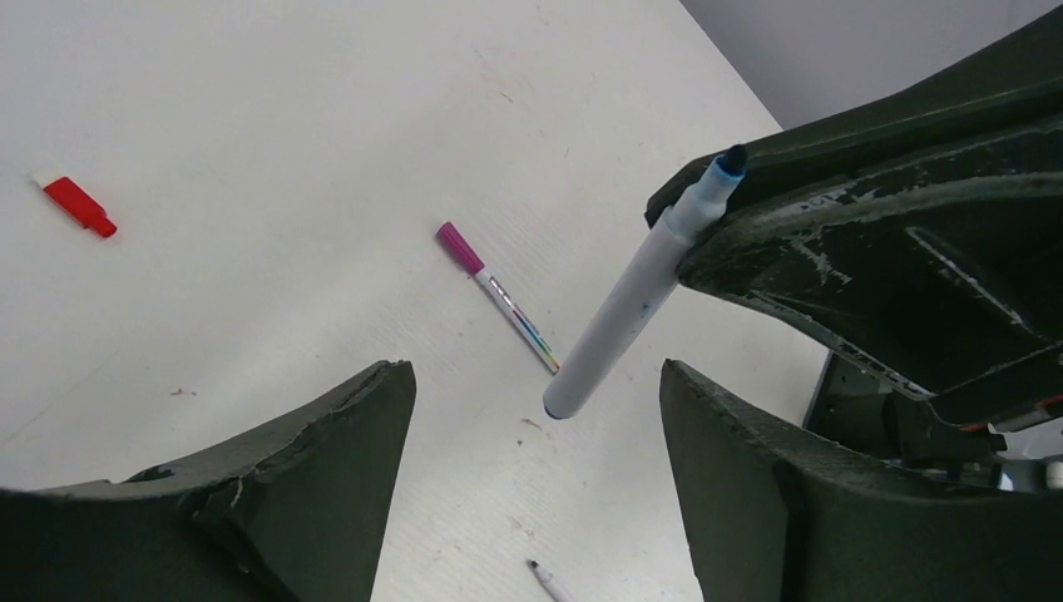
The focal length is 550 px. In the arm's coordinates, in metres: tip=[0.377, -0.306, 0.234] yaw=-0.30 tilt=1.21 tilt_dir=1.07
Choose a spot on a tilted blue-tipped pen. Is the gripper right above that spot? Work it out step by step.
Tilted blue-tipped pen: at (633, 301)
Going straight down, the gripper lands at: (532, 373)
Error right in the image ≈ -0.013 m (measured parallel to the ground, though from here the point appears right of the landing spot)
Error up in the image ≈ 0.002 m
Image right, in the arm's axes = (cos(yaw), sin(yaw)) = (cos(-0.30), sin(-0.30)) = (0.955, -0.296)
Image up, in the arm's axes = (-sin(yaw), cos(yaw)) = (0.296, 0.955)
Move = error right × image right + error up × image up = -0.013 × (0.955, -0.296) + 0.002 × (0.296, 0.955) = (-0.012, 0.006) m
Goal = tip + move = (0.377, -0.306) + (-0.012, 0.006) = (0.365, -0.300) m
Distance to move = √((-0.012)² + 0.006²) = 0.013 m
Lined up (within 0.02 m)? 0.013 < 0.02, so yes
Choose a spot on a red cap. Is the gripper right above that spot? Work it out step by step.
Red cap: at (78, 206)
Going straight down, the gripper lands at: (532, 373)
Error right in the image ≈ -0.162 m
Error up in the image ≈ 0.103 m
Image right, in the arm's axes = (cos(yaw), sin(yaw)) = (cos(-0.30), sin(-0.30)) = (0.955, -0.296)
Image up, in the arm's axes = (-sin(yaw), cos(yaw)) = (0.296, 0.955)
Move = error right × image right + error up × image up = -0.162 × (0.955, -0.296) + 0.103 × (0.296, 0.955) = (-0.124, 0.146) m
Goal = tip + move = (0.377, -0.306) + (-0.124, 0.146) = (0.253, -0.160) m
Distance to move = √((-0.124)² + 0.146²) = 0.192 m
Lined up (within 0.02 m)? 0.192 ≥ 0.02, so no
